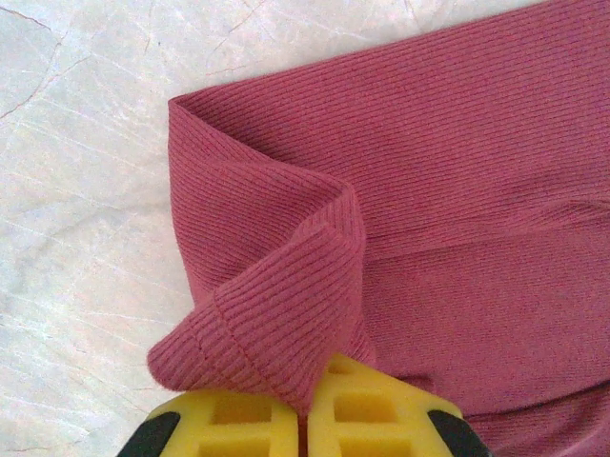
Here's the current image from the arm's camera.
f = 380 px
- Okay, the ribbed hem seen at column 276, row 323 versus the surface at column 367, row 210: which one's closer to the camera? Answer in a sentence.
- Looking at the ribbed hem seen at column 276, row 323 and the surface at column 367, row 210, the camera sits closer to the ribbed hem seen at column 276, row 323.
